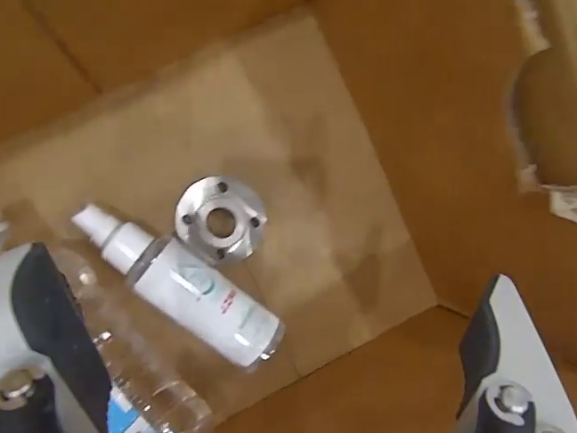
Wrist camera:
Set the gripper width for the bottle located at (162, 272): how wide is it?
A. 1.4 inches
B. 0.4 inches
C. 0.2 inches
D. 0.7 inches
A. 1.4 inches
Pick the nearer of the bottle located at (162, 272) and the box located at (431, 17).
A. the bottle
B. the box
B. the box
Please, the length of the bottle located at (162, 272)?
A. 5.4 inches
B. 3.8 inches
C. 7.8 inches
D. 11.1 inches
A. 5.4 inches
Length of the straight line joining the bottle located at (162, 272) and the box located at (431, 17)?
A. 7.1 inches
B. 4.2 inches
A. 7.1 inches
